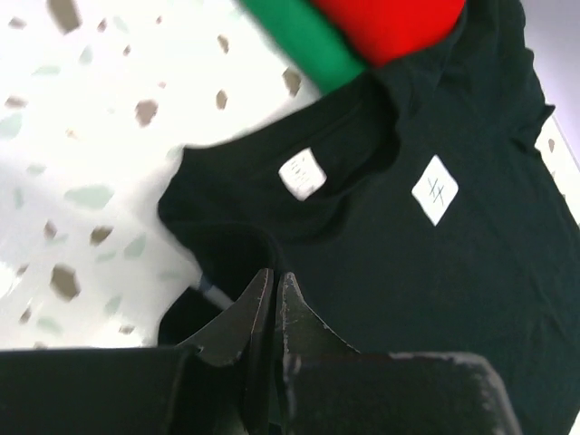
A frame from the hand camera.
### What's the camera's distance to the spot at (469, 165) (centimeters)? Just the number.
36.6

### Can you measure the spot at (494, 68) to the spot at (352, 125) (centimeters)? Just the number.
20.9

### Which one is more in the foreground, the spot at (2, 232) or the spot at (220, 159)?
spot at (2, 232)

